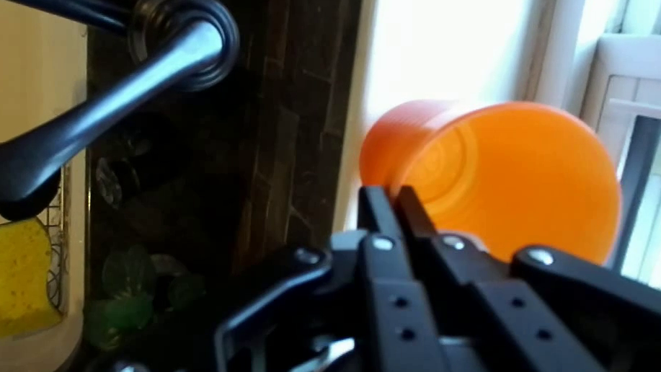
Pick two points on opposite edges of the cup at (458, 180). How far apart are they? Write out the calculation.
True span ~ 8.6 cm
Endpoints: (360, 178), (619, 184)
Apparent span = sqrt((619 - 360)**2 + (184 - 178)**2) = 259 px
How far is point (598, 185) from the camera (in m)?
0.18
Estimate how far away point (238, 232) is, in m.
0.52
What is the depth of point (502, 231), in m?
0.21
